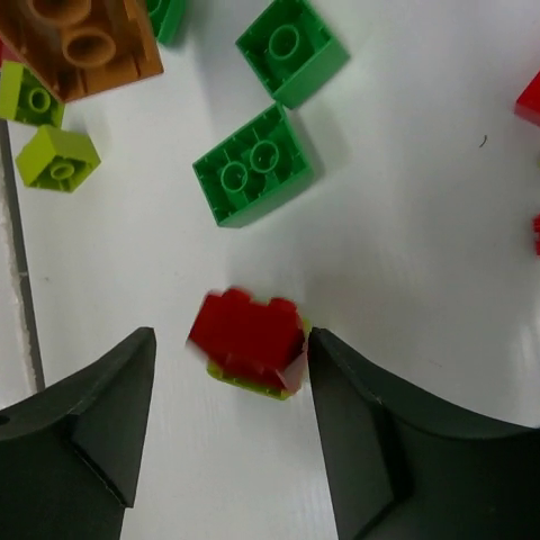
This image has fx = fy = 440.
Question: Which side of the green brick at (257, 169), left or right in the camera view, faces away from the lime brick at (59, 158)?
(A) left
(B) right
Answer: (B)

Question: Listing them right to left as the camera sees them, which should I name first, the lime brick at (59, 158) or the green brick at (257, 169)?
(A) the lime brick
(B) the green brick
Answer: (B)

